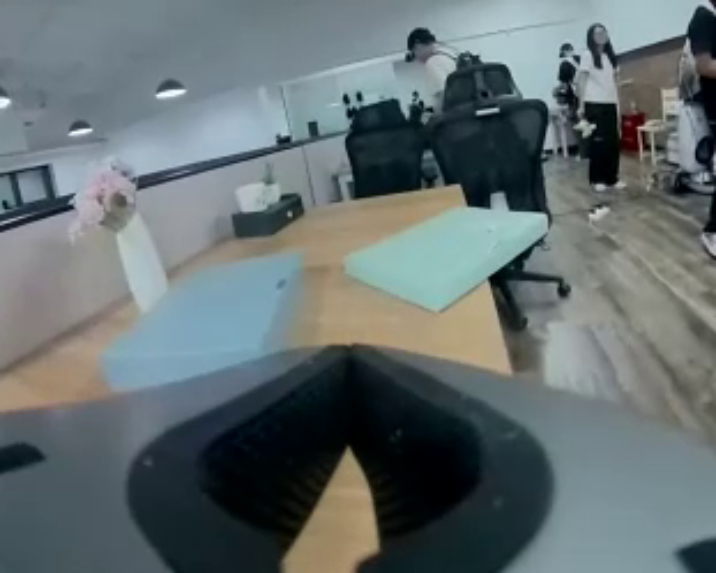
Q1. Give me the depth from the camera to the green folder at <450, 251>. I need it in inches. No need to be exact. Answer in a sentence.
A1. The depth of the green folder at <450, 251> is 23 inches.

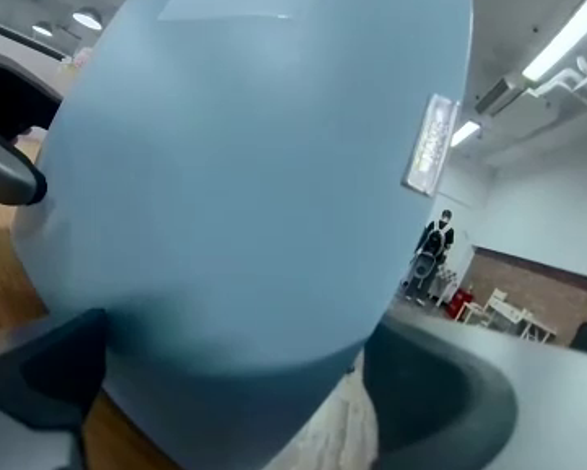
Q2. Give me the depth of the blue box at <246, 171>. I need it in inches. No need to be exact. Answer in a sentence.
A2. The depth of the blue box at <246, 171> is 3 inches.

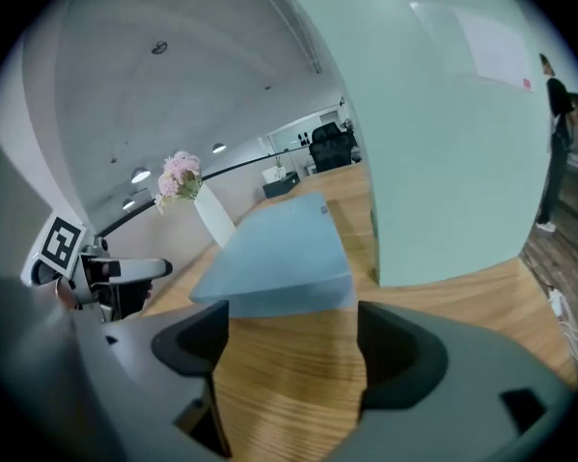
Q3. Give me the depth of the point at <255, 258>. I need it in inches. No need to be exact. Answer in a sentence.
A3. The depth of the point at <255, 258> is 9 inches.

